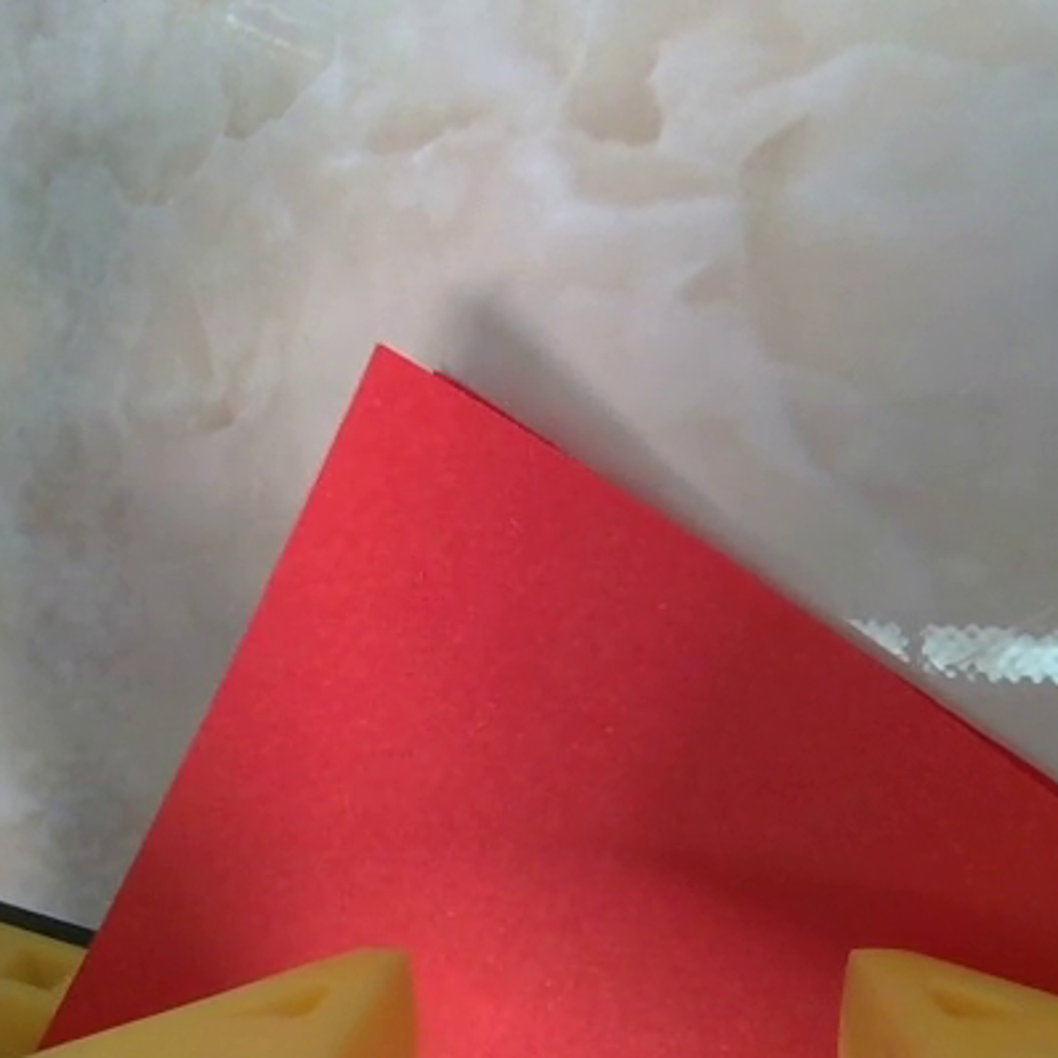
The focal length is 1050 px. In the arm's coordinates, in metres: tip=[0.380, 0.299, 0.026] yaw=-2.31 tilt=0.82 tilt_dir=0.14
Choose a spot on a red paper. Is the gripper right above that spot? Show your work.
Red paper: pixel (522, 740)
Where the gripper would land: (695, 972)
Offset right in the image ≈ -0.020 m
Offset up in the image ≈ 0.021 m
Image right, in the arm's axes = (cos(yaw), sin(yaw)) = (cos(-2.31), sin(-2.31)) = (-0.674, -0.739)
Image up, in the arm's axes = (-sin(yaw), cos(yaw)) = (0.739, -0.674)
Move = offset right × image right + offset up × image up = -0.020 × (-0.674, -0.739) + 0.021 × (0.739, -0.674) = (0.029, 0.001) m
Goal = tip + move = (0.380, 0.299) + (0.029, 0.001) = (0.409, 0.300) m
Distance to move = √(0.029² + 0.001²) = 0.029 m
Lined up (within 0.02 m)? 0.029 ≥ 0.02, so no
